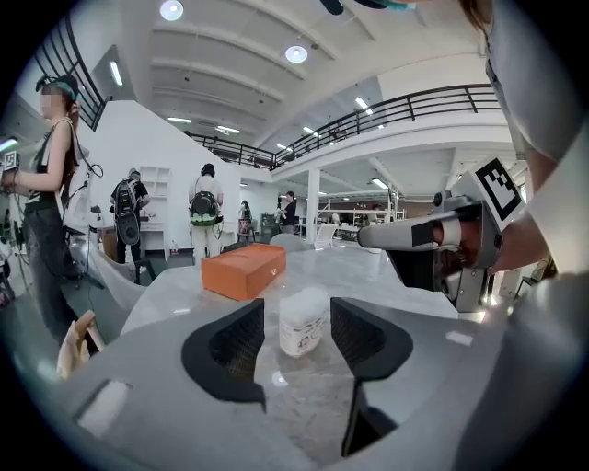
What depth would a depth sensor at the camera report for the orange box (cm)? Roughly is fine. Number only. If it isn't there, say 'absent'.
27

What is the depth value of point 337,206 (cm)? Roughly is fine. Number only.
654

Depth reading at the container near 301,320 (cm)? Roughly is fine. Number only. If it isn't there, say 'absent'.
16

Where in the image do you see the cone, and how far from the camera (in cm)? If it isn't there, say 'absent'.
absent

